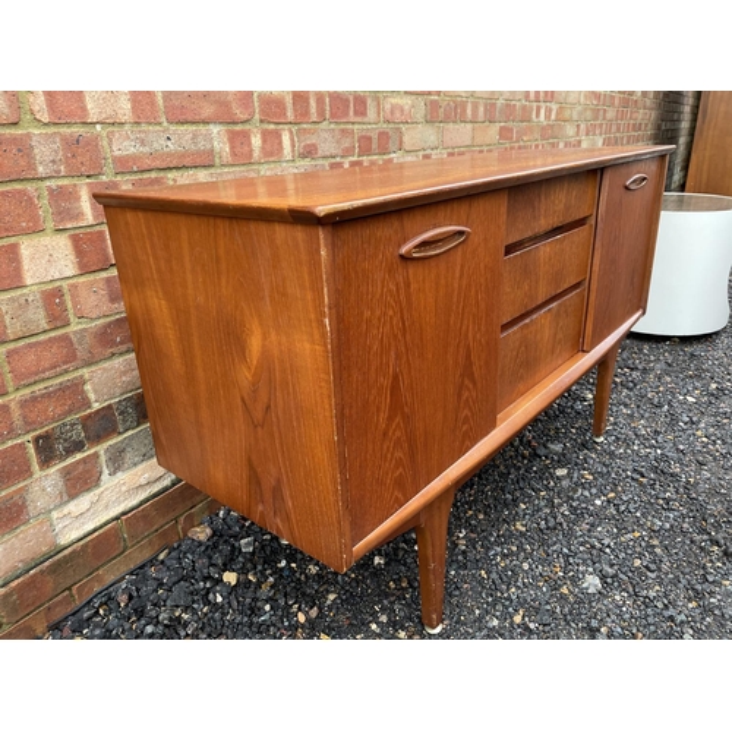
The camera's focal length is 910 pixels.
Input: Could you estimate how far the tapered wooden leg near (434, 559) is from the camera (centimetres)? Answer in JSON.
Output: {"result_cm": 171}
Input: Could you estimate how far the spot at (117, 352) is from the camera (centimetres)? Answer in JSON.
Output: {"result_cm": 181}
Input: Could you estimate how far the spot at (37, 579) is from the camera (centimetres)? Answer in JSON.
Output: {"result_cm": 174}
